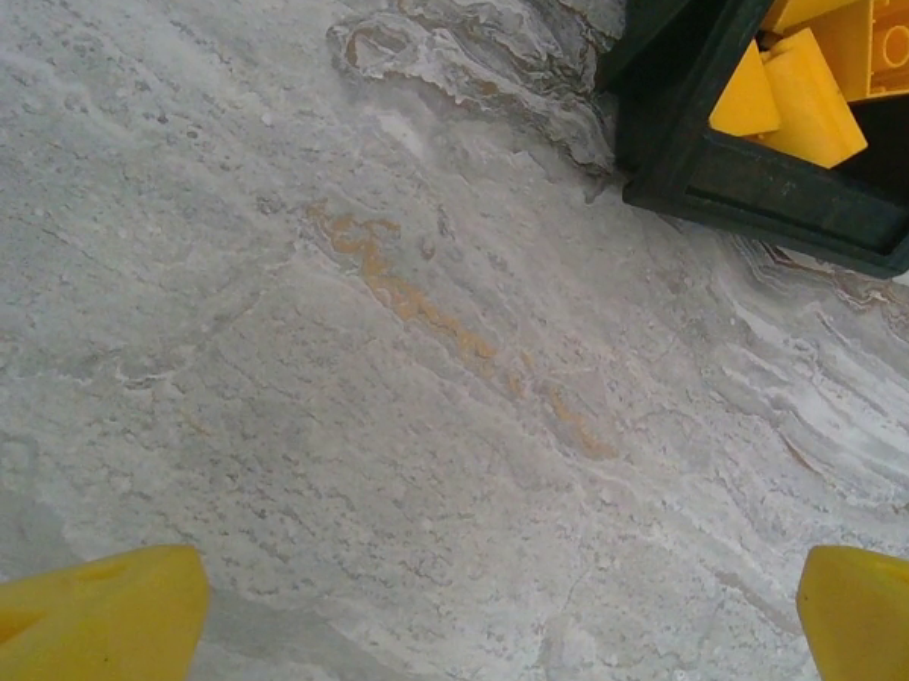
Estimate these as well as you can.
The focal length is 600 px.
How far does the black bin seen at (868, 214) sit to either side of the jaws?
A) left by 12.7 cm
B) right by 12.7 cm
B) right by 12.7 cm
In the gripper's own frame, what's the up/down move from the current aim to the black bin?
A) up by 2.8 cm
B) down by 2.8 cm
A) up by 2.8 cm
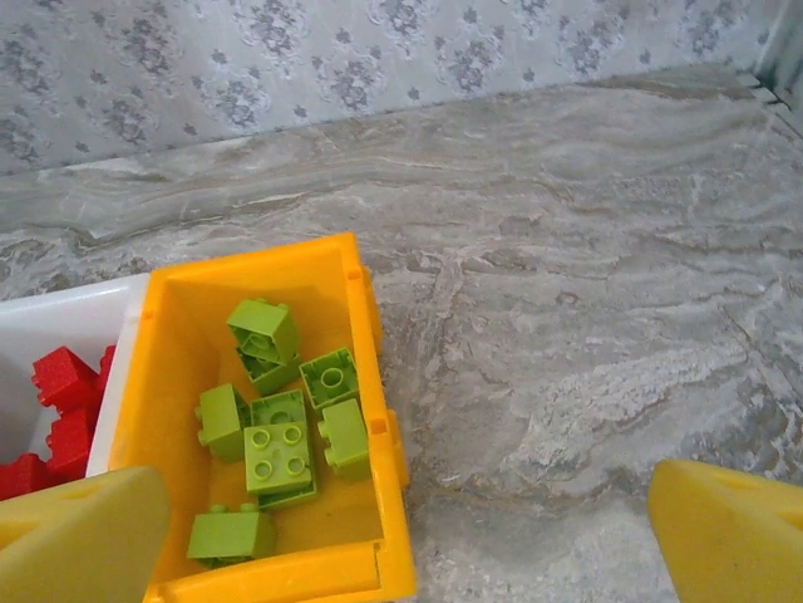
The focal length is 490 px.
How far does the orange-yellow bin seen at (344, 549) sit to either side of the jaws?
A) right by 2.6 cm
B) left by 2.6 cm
B) left by 2.6 cm
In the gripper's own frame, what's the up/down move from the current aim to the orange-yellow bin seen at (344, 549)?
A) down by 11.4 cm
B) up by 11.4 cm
A) down by 11.4 cm
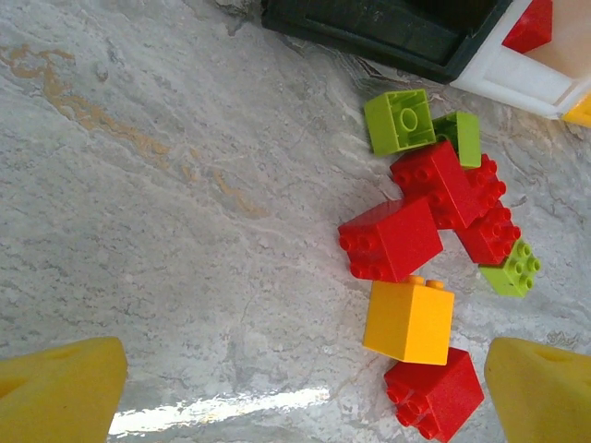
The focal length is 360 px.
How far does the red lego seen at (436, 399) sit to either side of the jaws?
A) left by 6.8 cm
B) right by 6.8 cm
B) right by 6.8 cm
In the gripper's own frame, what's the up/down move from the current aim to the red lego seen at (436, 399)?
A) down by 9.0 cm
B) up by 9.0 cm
A) down by 9.0 cm
